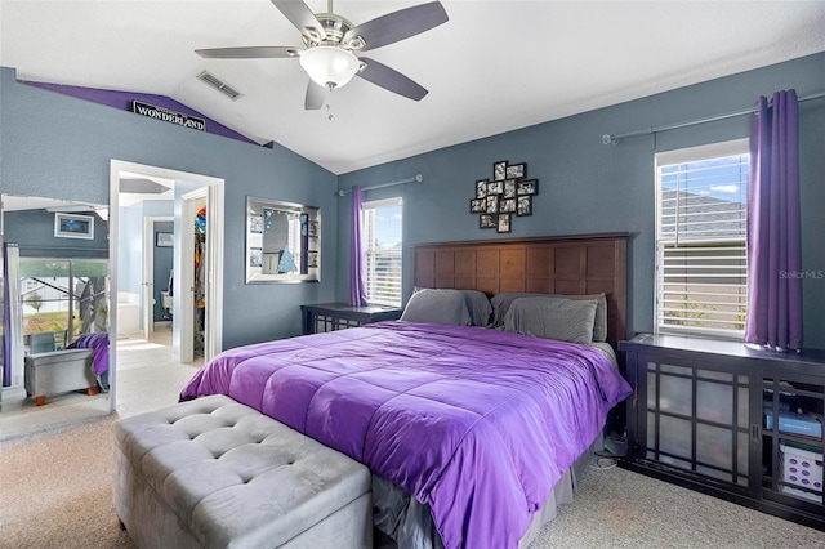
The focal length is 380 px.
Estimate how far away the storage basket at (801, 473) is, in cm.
203.5
